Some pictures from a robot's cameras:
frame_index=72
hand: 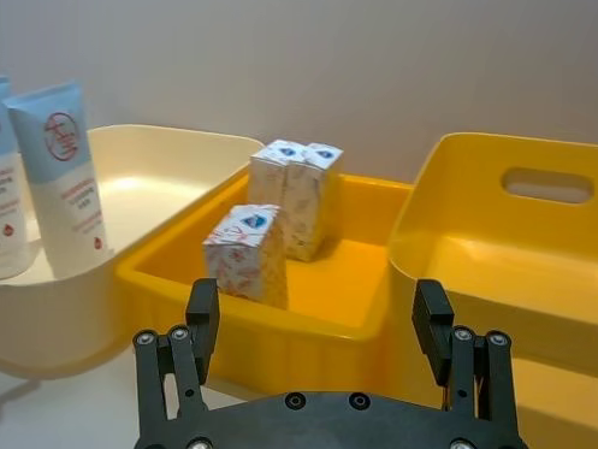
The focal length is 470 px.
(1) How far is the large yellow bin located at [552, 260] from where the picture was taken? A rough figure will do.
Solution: 0.47 m
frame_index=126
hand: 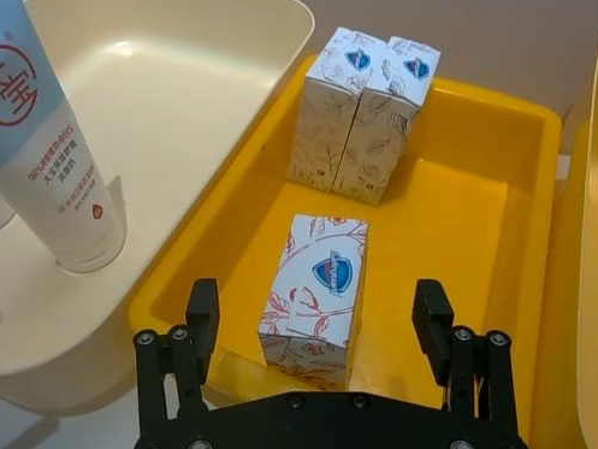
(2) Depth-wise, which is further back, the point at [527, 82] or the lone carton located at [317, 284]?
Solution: The point at [527, 82]
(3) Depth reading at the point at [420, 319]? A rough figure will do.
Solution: 0.17 m
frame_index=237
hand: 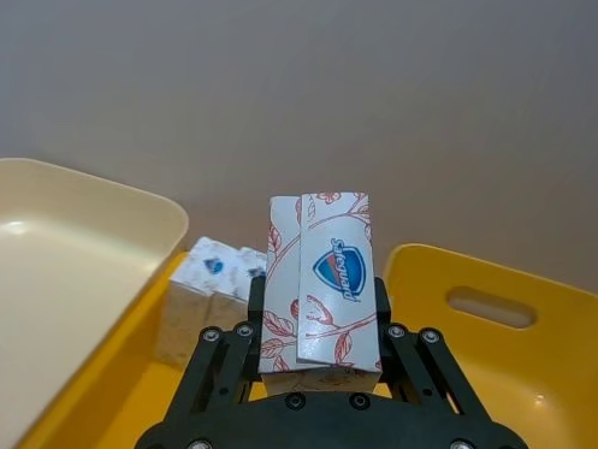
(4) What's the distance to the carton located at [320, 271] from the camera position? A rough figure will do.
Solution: 0.15 m
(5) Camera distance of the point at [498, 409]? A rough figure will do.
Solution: 0.44 m
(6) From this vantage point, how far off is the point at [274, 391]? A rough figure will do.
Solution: 0.15 m
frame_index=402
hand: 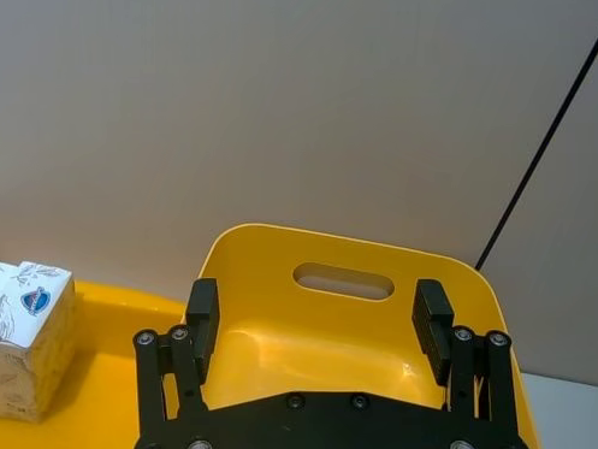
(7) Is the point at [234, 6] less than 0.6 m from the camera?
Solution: Yes
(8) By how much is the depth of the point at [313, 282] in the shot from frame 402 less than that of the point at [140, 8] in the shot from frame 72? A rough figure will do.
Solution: 0.17 m
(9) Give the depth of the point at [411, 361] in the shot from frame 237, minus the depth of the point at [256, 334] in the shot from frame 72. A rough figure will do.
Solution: -0.14 m
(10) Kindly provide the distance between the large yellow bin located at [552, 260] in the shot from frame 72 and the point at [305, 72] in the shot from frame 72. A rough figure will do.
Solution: 0.32 m
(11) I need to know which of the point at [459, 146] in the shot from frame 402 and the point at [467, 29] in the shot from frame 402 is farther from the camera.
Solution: The point at [459, 146] in the shot from frame 402
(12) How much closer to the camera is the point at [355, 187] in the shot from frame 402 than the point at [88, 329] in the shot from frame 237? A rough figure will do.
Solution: 0.11 m
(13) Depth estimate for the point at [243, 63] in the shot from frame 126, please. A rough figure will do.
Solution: 0.45 m
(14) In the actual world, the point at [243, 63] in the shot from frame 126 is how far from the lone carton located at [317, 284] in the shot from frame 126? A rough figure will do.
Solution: 0.31 m
